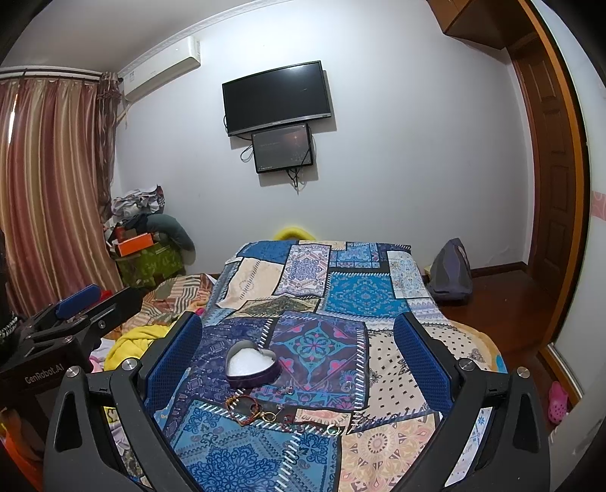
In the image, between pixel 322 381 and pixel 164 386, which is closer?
pixel 164 386

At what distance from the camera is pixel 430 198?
1.439 meters

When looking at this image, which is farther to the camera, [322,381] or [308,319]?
[308,319]

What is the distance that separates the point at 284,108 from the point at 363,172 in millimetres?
693

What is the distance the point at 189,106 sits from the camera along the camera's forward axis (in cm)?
150.9

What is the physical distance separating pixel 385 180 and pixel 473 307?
108.1cm

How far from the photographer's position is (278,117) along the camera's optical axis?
138.7 centimetres

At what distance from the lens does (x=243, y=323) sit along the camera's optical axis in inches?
20.58

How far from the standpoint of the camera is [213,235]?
1.831 meters

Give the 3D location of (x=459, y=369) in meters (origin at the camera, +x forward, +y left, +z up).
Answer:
(0.063, -0.061, -0.045)

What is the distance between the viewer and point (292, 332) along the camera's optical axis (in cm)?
47.2

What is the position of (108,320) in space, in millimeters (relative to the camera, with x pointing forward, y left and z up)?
(100, 109, -41)

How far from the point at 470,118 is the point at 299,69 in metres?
1.303

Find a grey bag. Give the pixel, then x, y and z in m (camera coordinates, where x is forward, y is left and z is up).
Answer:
[450,273], at (1.311, -1.035, -0.150)

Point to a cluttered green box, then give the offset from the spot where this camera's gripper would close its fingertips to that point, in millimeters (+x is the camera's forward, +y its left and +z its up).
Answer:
(148, 260), offset (1385, 1109, -42)

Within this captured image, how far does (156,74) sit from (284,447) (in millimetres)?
2400

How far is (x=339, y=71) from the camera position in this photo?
1260mm

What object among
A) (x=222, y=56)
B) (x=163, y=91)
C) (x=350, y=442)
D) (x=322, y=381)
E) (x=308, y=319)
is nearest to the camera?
(x=350, y=442)

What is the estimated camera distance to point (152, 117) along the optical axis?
1580mm
